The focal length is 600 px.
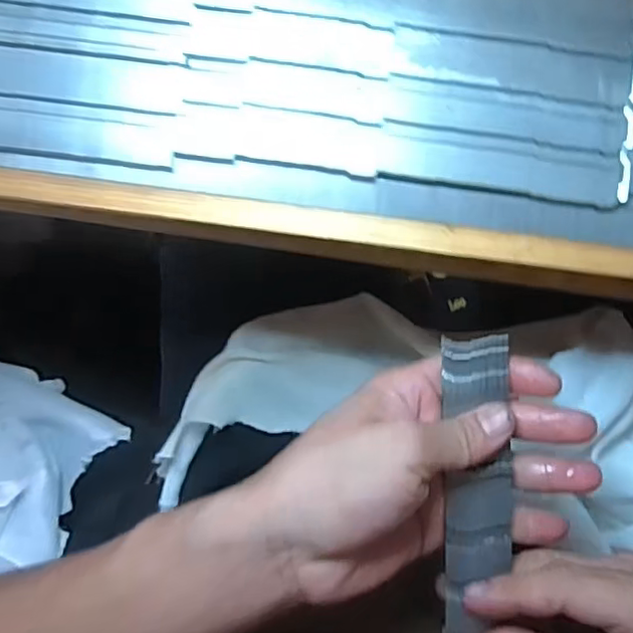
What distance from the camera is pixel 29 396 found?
710 millimetres

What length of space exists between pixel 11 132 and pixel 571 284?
28.7 centimetres

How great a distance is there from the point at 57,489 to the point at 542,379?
572 mm

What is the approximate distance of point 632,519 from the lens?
1.330 feet

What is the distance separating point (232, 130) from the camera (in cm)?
29.1

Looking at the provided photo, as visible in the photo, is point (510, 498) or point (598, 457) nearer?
point (510, 498)

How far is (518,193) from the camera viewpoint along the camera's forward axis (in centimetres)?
27.1

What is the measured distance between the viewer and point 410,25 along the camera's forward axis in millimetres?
273

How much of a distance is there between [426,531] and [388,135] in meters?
0.188

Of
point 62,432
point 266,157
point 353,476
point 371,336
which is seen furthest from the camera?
point 62,432

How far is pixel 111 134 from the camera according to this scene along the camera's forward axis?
0.302m

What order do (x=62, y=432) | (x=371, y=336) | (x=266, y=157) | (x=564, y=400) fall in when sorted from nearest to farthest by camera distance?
(x=266, y=157) → (x=564, y=400) → (x=371, y=336) → (x=62, y=432)

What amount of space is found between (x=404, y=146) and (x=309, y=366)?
0.835 ft

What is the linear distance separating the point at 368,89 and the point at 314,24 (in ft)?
0.140

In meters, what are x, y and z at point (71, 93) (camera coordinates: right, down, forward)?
(-0.117, -0.110, 0.302)

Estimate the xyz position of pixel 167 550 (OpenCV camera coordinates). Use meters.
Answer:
(-0.058, 0.094, 0.277)

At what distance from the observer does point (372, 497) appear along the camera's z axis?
25.3 cm

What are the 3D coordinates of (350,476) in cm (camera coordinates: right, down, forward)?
(1.6, 6.3, 25.3)

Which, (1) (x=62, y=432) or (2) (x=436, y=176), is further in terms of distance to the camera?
(1) (x=62, y=432)

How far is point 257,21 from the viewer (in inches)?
11.25

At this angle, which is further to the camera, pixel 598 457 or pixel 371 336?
pixel 371 336

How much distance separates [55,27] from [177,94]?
71 mm

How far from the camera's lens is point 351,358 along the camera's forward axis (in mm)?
501
